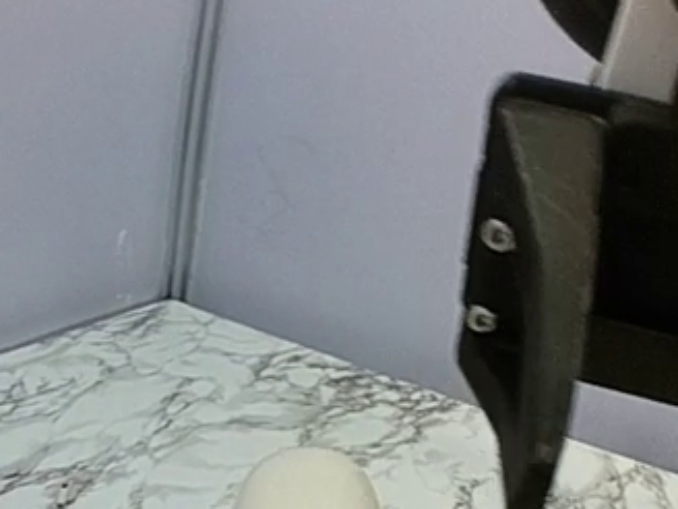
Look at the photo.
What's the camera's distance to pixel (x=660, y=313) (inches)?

about 6.1 in

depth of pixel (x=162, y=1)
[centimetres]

about 83.5 cm

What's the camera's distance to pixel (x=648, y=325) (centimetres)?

about 15.5 cm

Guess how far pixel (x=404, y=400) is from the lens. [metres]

about 0.751 m

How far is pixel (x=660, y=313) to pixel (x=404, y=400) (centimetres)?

about 61.4 cm

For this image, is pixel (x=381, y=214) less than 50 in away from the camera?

yes

